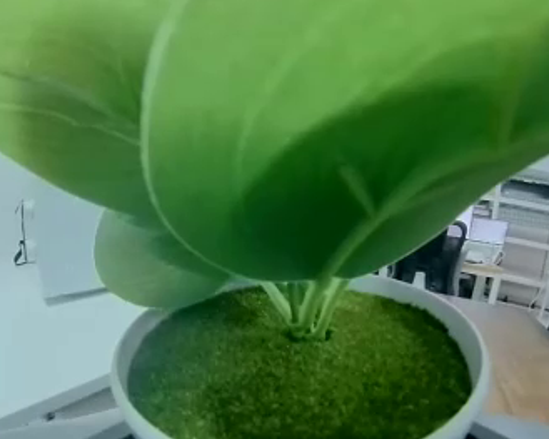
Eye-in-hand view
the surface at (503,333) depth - 39.0 centimetres
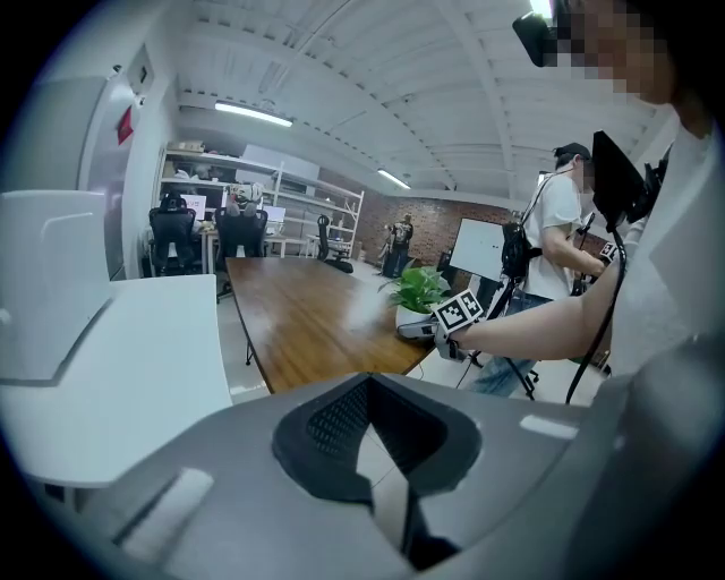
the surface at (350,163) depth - 378.1 centimetres
